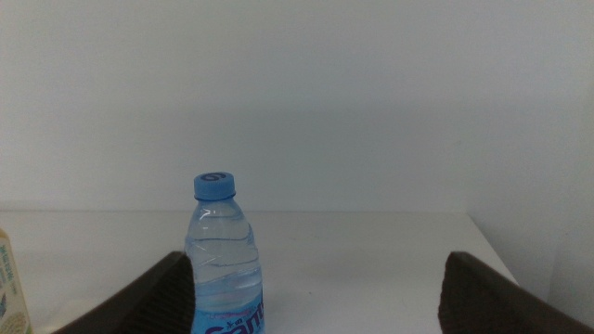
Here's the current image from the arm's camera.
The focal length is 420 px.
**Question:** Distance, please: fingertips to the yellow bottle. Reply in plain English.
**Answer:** 34.0 cm from the fingertips.

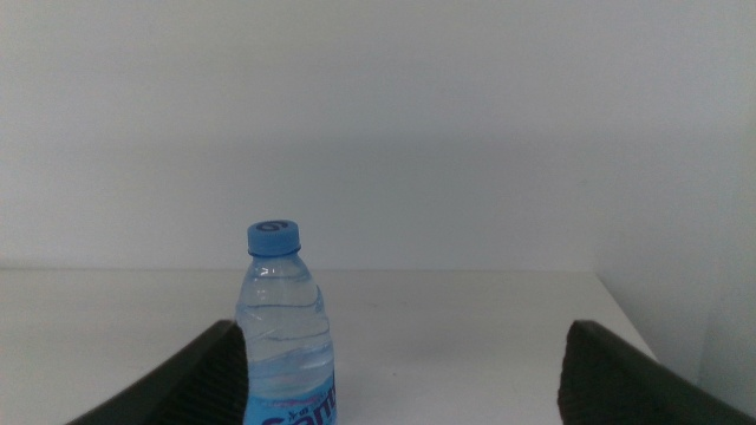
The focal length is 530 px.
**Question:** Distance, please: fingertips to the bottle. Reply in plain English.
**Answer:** 21.7 cm from the fingertips.

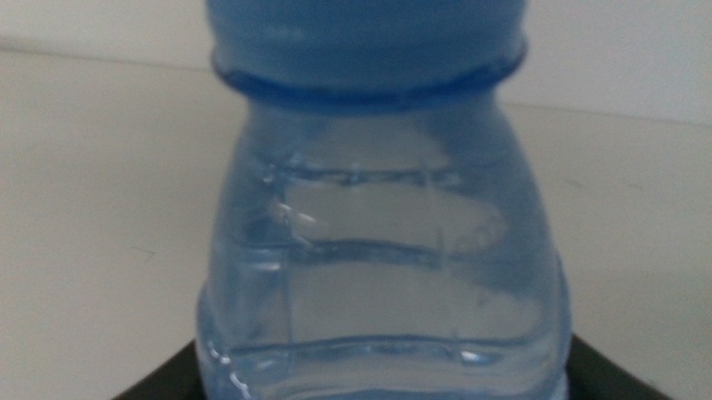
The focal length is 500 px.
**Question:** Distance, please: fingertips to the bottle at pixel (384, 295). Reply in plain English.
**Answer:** 12.4 cm from the fingertips.

